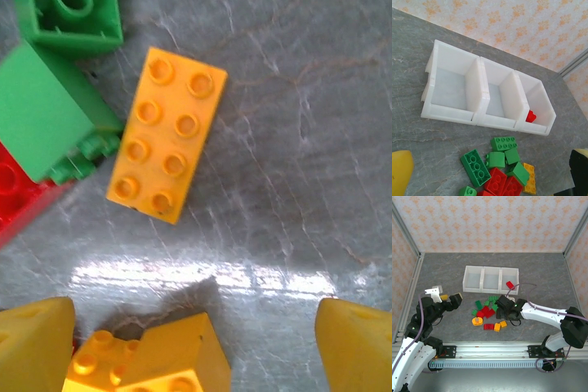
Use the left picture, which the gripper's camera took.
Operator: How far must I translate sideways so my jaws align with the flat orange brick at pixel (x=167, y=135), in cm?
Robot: left by 1cm
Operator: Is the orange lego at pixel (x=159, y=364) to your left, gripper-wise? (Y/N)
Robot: Y
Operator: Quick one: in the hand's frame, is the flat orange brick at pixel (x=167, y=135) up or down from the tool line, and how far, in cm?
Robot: up by 4cm
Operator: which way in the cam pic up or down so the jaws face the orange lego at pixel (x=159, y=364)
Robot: down
